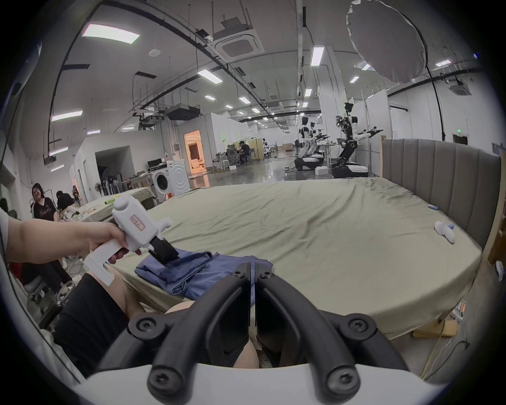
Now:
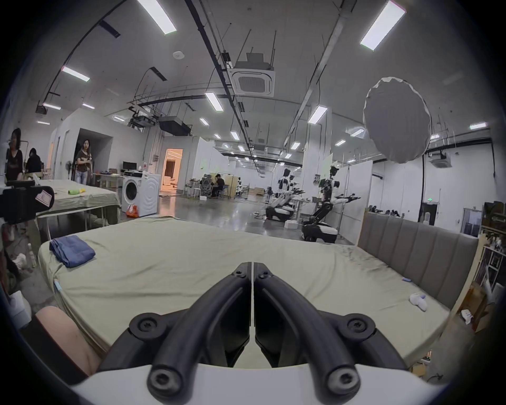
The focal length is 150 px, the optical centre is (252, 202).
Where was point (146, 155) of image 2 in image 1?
[167, 147]
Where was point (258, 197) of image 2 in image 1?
[288, 153]
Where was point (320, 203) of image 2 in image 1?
[344, 143]
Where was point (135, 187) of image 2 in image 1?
[164, 177]
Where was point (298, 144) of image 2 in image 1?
[310, 90]
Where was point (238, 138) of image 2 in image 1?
[249, 102]
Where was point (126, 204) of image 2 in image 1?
[161, 194]
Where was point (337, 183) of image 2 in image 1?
[354, 118]
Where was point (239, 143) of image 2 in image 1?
[252, 105]
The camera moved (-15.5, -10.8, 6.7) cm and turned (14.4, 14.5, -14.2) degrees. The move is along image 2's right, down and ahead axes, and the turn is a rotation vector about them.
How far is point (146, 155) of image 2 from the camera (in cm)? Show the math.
Same point in image 1: (167, 147)
Lens distortion: too large to triangulate
Estimated depth ≈ 641.0 cm
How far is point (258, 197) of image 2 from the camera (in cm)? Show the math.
Same point in image 1: (288, 153)
Lens distortion: small
Corrected for the turn = (288, 153) rotated by (-14.4, -14.5, 14.2) degrees = (254, 198)
Shift in x = 254 − 258 = -4 px, too small to triangulate
Estimated depth ≈ 837.7 cm
